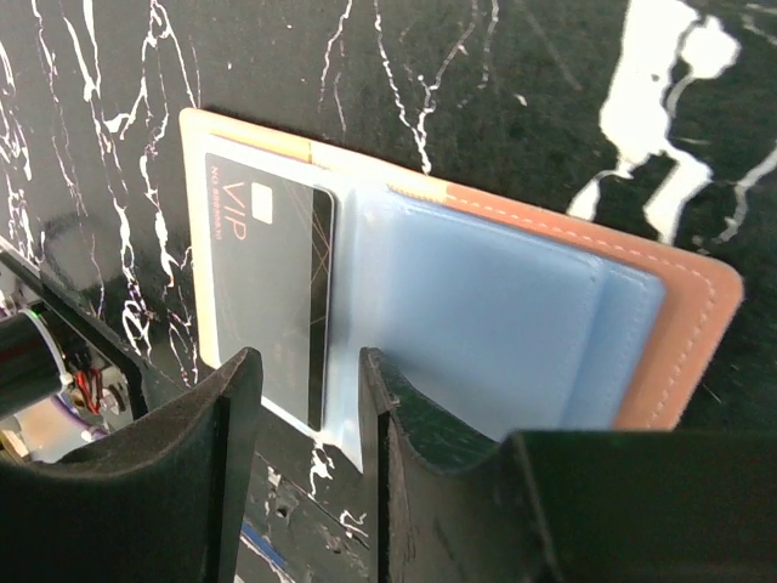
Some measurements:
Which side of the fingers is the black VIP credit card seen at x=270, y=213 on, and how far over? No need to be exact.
left: 11 millimetres
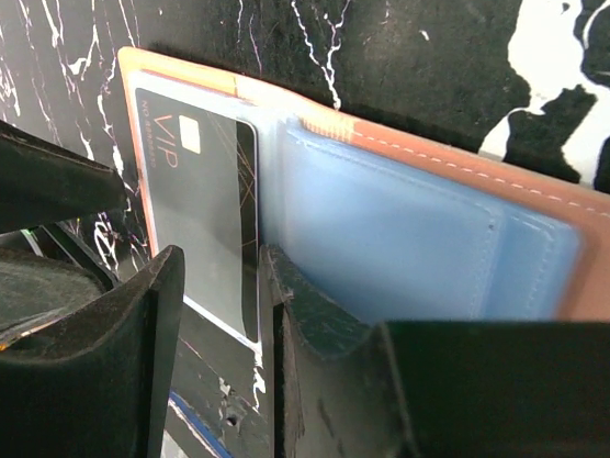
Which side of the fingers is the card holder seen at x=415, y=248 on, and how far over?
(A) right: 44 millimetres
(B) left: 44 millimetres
A
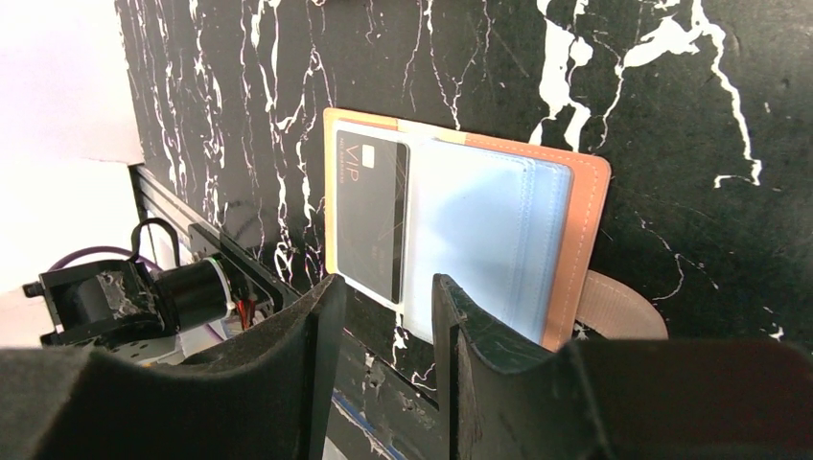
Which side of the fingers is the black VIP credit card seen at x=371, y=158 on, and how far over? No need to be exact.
left: 9 millimetres
